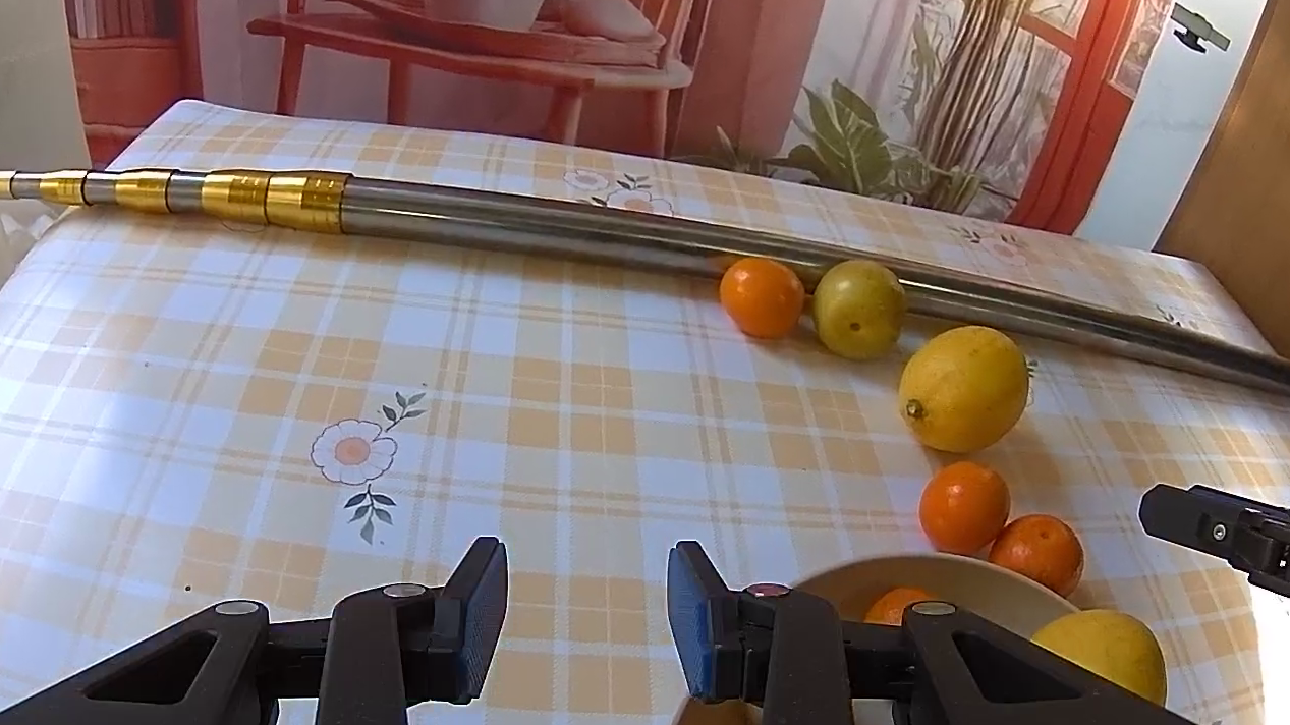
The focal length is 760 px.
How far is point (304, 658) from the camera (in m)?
0.089
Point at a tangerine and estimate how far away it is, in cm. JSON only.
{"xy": [763, 296], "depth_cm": 34.0}
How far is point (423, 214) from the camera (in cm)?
35.7
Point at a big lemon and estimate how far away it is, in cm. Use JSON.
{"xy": [966, 383], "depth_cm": 28.5}
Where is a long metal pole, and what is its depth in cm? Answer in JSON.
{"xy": [299, 200], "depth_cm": 34.9}
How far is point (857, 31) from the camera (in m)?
0.671
